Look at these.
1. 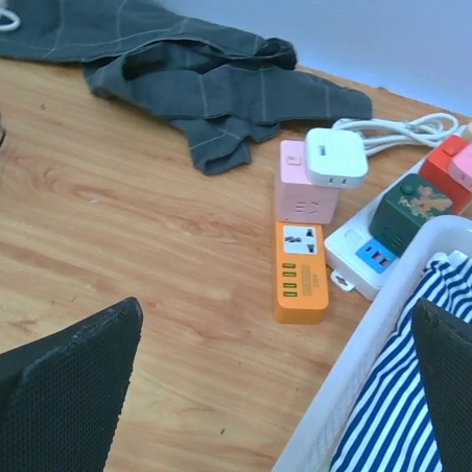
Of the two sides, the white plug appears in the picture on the right.
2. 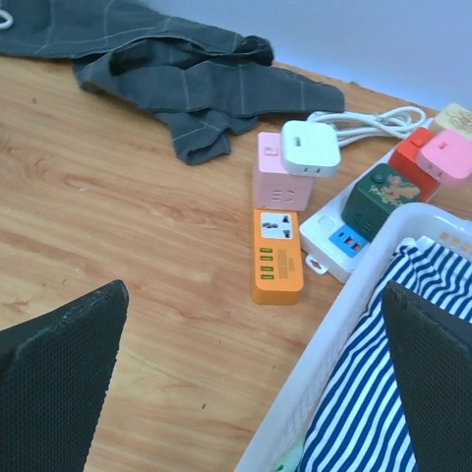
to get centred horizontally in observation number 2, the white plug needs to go left.
